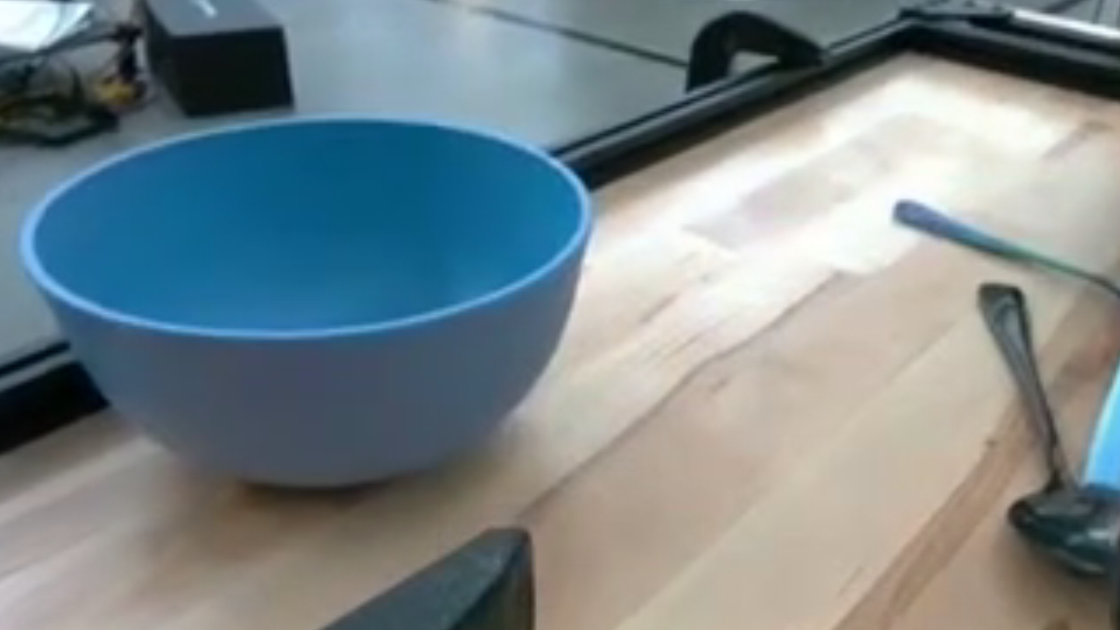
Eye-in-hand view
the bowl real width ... 4.9 inches
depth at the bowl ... 14.9 inches
